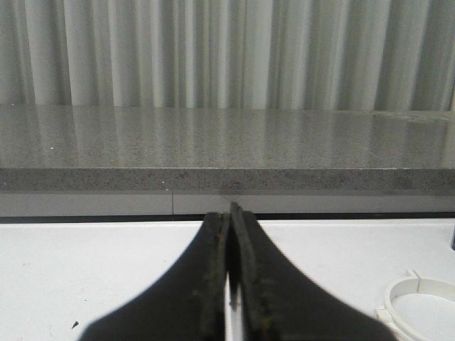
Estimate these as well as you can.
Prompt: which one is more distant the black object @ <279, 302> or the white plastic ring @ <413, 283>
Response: The white plastic ring.

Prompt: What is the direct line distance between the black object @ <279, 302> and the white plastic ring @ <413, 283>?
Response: 43.3 cm.

